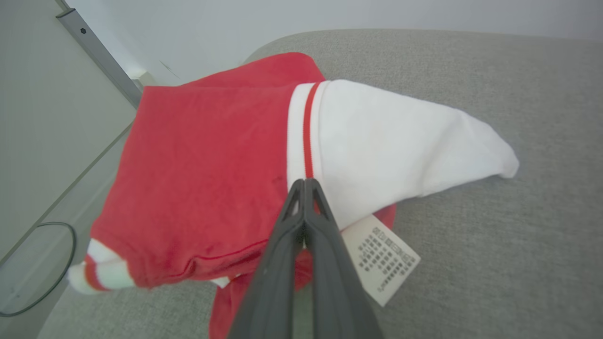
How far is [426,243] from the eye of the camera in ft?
0.37

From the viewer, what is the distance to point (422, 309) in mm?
99

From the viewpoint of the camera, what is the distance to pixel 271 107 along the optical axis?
0.457 ft

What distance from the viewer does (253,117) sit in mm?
138

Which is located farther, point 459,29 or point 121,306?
point 459,29

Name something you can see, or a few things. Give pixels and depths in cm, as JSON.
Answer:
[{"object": "garment", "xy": [202, 165], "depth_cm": 12.4}, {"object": "metal rail", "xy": [99, 56], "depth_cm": 57.1}]

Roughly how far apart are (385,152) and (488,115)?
0.10 metres

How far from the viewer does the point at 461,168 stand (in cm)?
11.7

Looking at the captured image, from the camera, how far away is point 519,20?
33.4 cm

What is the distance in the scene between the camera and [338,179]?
4.40 inches

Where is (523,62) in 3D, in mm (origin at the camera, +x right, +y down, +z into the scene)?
(195, -102, 190)

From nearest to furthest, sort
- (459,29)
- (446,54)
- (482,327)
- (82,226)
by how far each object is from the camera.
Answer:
(482,327) → (446,54) → (459,29) → (82,226)

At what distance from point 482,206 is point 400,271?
64mm

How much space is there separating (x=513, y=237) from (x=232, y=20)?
23.31 inches

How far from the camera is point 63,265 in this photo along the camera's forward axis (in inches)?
20.62

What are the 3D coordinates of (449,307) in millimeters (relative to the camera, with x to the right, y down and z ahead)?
(65, 57, 97)

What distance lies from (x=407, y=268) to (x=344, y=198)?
0.131 ft

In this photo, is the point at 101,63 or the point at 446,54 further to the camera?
the point at 101,63
